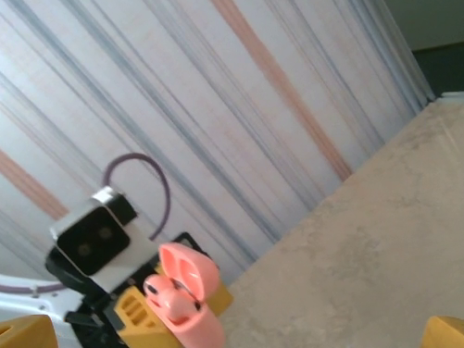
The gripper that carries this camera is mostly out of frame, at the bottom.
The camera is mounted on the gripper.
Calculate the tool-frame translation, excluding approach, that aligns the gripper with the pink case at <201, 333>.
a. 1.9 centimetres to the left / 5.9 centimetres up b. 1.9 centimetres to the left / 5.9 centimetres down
b. 1.9 centimetres to the left / 5.9 centimetres down

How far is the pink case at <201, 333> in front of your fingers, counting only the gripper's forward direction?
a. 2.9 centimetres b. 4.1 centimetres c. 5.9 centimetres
c. 5.9 centimetres

